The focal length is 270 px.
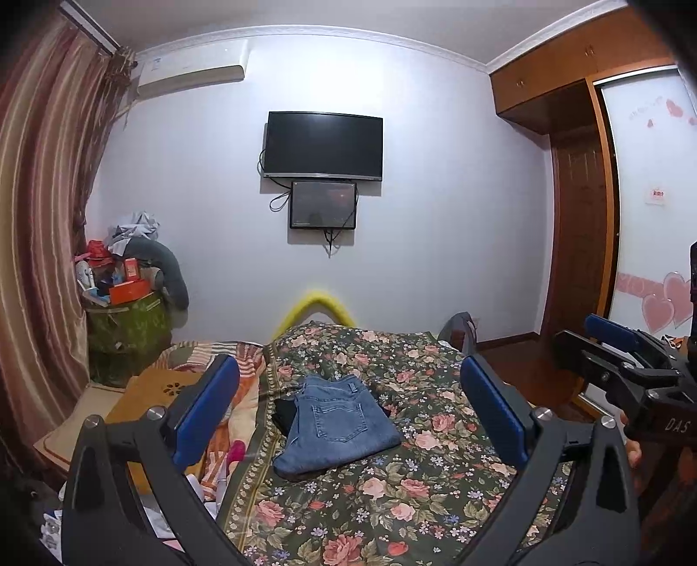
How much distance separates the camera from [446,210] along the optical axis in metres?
1.78

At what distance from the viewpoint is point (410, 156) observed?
1.65 meters

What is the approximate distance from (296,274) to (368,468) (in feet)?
4.53

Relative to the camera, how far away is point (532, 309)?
2172 millimetres

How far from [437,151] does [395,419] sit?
5.773 feet

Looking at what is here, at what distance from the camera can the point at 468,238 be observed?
1.86 m

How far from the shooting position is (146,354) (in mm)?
1125

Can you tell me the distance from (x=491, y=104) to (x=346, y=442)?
2.52 m

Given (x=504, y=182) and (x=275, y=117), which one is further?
(x=504, y=182)

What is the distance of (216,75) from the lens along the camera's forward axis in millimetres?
1216

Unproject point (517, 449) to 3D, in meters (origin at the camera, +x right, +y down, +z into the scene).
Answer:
(0.066, 0.066, 0.074)

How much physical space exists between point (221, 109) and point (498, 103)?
85.22 inches

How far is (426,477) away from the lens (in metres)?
0.36

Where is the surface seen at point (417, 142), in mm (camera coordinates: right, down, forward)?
(471, -969, 1643)

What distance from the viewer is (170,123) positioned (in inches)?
50.61

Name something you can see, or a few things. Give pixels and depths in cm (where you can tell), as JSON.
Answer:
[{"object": "dark garment", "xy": [283, 413], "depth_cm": 58.6}, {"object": "floral bedspread", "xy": [392, 501], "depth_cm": 29.7}, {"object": "wardrobe", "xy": [579, 174]}]

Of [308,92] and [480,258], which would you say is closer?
[308,92]

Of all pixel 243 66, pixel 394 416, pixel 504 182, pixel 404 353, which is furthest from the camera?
pixel 504 182
